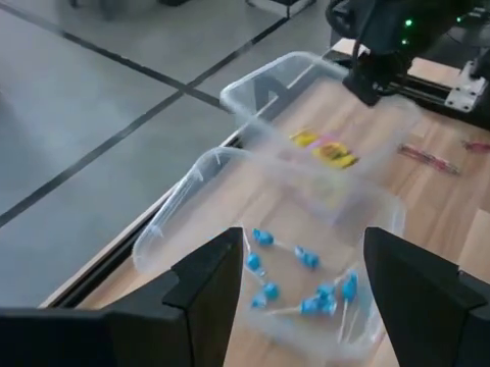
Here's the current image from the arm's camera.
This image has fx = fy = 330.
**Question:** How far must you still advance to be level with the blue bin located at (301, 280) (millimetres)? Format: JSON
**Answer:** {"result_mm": 298}

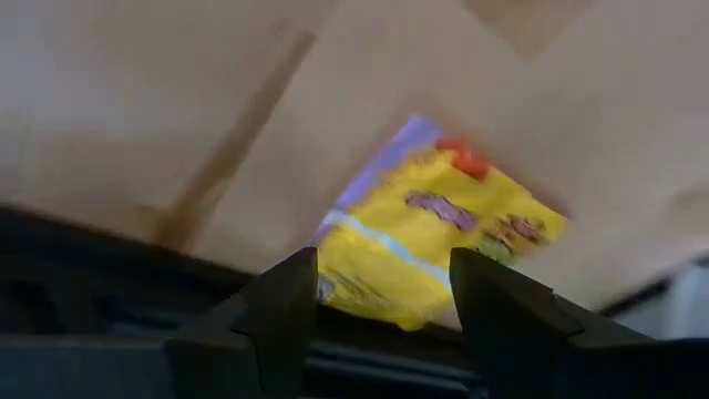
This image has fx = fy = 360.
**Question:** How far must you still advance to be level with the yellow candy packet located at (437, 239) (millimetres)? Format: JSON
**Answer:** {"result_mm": 18}

